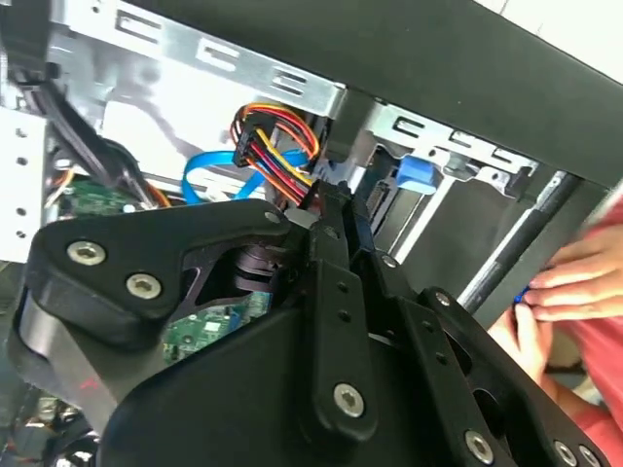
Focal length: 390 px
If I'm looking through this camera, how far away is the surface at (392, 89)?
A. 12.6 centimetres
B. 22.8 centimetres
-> A.
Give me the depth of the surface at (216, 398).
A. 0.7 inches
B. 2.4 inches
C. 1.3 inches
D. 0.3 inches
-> B.
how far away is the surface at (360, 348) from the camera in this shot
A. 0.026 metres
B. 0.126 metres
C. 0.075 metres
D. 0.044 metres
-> C.
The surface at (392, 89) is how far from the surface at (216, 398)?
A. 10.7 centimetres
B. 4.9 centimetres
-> A.
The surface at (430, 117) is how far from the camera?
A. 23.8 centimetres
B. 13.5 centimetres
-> B.
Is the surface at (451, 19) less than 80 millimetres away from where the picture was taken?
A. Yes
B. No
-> B.
